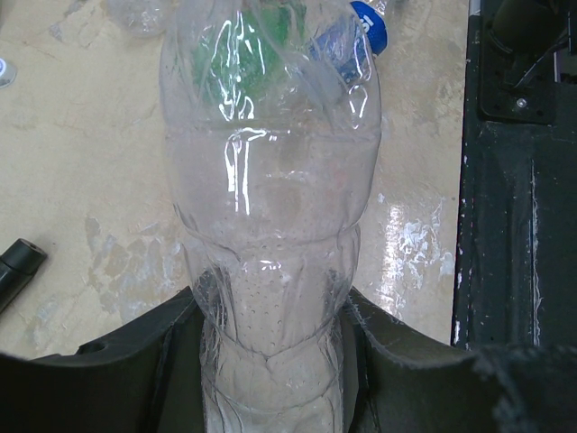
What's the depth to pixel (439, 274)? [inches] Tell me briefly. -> From the viewpoint of this photo, pixel (439, 274) is 11.9 in away.
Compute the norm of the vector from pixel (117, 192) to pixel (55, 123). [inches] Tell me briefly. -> Pixel (117, 192) and pixel (55, 123) sit about 4.3 in from each other.
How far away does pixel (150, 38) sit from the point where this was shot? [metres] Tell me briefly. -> From the lens, pixel (150, 38) is about 0.384 m away.
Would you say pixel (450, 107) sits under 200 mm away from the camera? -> No
